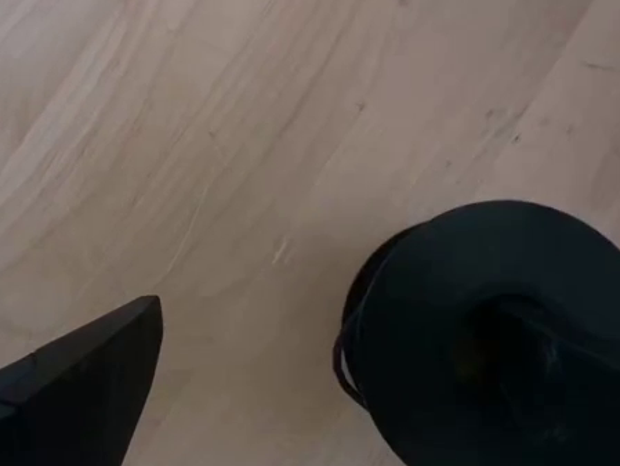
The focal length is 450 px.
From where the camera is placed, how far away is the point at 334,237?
5.33 inches

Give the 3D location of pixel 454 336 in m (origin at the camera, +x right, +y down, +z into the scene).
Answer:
(0.033, 0.024, 0.104)

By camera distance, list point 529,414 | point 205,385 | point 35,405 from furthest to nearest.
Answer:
point 205,385
point 529,414
point 35,405

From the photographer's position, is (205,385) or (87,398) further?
(205,385)

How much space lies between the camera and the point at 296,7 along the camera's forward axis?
0.466 ft

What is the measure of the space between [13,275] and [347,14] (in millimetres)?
132

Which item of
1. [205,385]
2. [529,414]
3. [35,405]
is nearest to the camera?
[35,405]

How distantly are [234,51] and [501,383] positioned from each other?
0.118 meters

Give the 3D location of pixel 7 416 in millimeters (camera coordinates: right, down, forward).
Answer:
(-38, 23, 53)

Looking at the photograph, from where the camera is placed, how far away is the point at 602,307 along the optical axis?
0.108 meters

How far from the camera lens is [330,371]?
0.132 m

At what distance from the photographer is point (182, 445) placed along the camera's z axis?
128mm

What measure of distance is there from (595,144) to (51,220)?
0.551ft

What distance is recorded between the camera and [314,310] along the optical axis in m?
0.133

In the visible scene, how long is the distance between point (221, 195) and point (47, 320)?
6.5cm

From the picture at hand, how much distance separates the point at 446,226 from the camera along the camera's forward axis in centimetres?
10.9

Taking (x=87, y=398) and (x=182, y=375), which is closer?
(x=87, y=398)

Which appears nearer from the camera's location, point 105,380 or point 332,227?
point 105,380

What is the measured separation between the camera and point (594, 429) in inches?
2.96

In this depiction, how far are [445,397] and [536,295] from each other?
0.104 ft

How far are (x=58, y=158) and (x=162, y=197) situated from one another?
0.036 m

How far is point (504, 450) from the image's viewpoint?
10.2cm

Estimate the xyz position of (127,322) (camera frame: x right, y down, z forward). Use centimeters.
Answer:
(-3.6, 1.8, 8.5)
